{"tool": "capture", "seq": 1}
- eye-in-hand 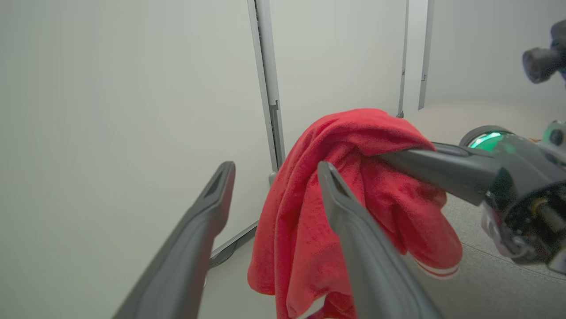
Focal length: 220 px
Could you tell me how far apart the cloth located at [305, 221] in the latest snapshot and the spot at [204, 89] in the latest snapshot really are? 563 mm
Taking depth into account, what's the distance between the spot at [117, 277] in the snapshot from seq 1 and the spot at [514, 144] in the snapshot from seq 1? 764 mm
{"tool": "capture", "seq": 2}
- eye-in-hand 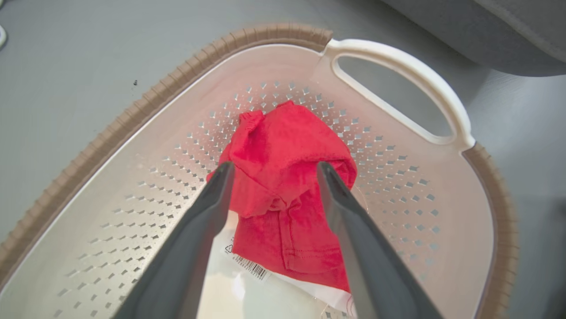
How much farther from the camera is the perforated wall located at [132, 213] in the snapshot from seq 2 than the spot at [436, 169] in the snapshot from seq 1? 67 mm
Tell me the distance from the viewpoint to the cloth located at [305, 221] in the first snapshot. 118 mm
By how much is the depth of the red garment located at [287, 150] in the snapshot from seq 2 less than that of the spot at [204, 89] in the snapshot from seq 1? 440 mm
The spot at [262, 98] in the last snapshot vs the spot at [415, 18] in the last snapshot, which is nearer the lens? the spot at [262, 98] in the last snapshot
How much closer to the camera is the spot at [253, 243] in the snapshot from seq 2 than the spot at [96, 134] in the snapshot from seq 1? 271 mm
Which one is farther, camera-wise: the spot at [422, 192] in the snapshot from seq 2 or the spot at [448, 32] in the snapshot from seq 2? the spot at [448, 32] in the snapshot from seq 2
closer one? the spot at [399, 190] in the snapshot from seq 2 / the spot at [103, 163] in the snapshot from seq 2 the spot at [103, 163] in the snapshot from seq 2
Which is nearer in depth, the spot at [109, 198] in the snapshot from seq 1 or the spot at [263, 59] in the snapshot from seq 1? the spot at [109, 198] in the snapshot from seq 1
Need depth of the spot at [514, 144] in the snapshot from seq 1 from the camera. 115 mm
